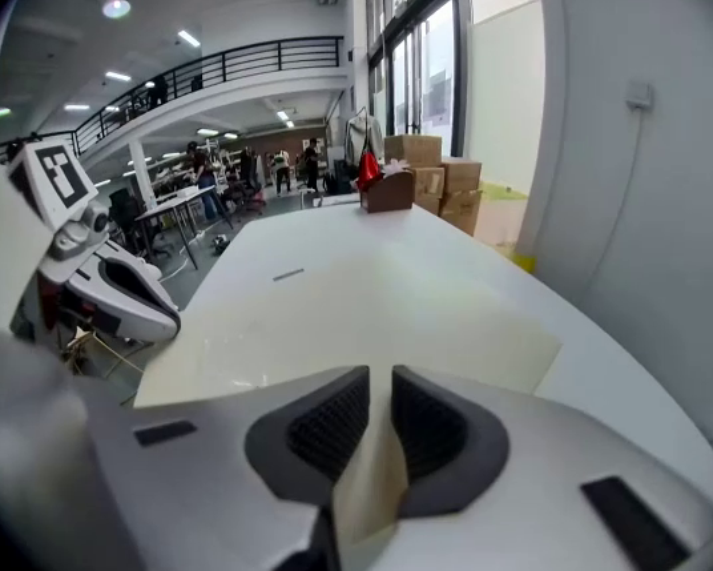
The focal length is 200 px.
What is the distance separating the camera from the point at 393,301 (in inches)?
11.02

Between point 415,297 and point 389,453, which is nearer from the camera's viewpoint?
point 389,453

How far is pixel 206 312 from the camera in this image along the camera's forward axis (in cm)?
29.1

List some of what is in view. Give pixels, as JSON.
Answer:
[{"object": "cream cover", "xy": [373, 475]}]

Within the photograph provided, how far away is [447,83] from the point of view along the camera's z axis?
1109 mm

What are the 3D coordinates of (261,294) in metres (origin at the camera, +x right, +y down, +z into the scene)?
(-0.155, 0.017, 0.318)

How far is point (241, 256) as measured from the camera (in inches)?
17.31

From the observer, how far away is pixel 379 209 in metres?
0.590

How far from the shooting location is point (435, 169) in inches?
35.84

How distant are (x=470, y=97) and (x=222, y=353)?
1.966m

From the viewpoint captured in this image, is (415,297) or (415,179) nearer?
(415,297)

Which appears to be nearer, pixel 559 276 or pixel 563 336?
pixel 563 336

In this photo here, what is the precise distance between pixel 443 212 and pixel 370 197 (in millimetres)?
704

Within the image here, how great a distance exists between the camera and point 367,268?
0.355 m

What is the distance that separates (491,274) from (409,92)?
254.5cm

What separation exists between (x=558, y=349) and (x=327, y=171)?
501.4 centimetres

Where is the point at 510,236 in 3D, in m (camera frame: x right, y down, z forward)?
(1.092, -0.337, 1.164)

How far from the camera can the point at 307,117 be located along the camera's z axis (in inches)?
161.72
